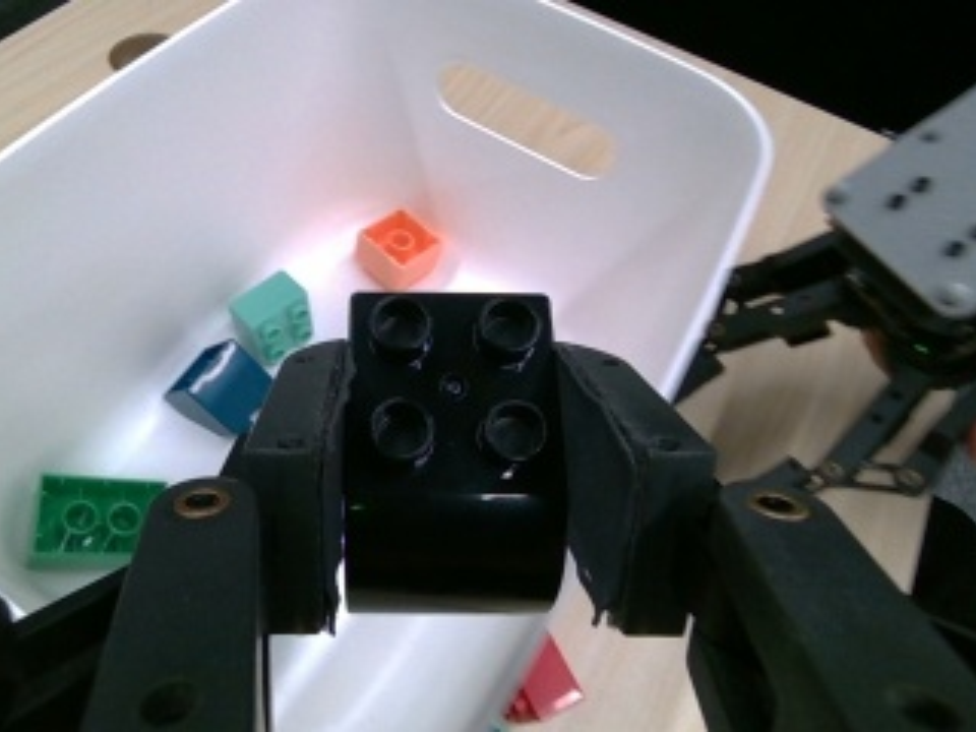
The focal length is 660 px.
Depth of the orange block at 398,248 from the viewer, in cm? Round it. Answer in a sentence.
The distance from the camera to the orange block at 398,248 is 33 centimetres.
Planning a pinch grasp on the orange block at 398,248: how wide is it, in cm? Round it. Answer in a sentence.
The physical width of the orange block at 398,248 comes out to 4 centimetres.
